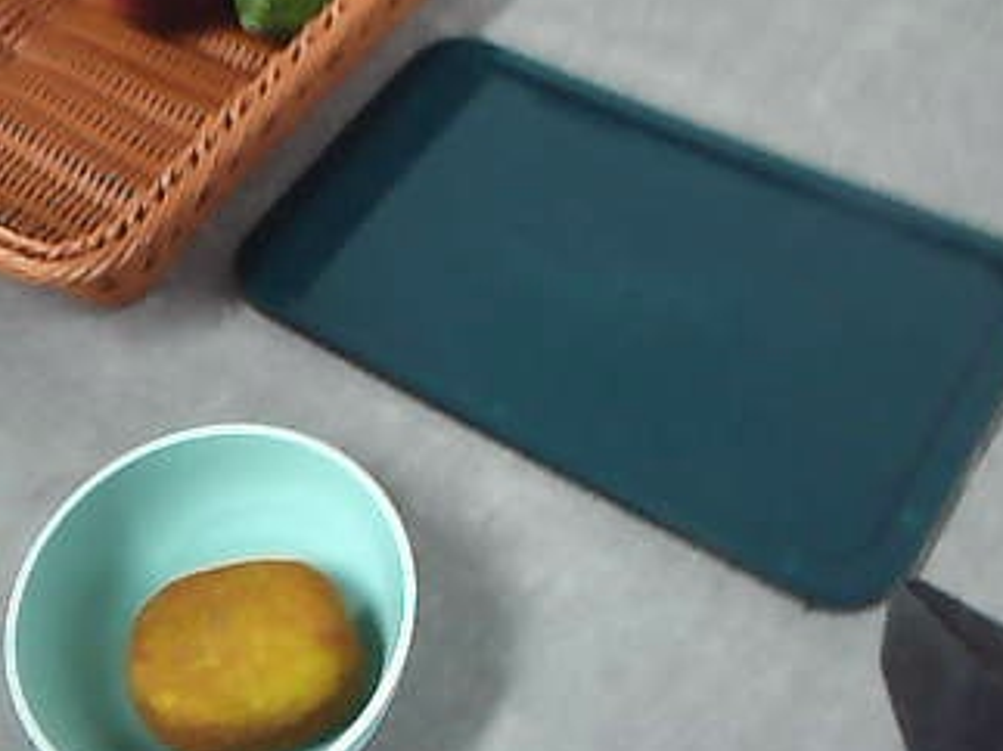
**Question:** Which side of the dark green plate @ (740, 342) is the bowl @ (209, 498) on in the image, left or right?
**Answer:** left

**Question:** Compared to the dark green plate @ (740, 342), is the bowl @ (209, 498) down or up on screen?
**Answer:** down

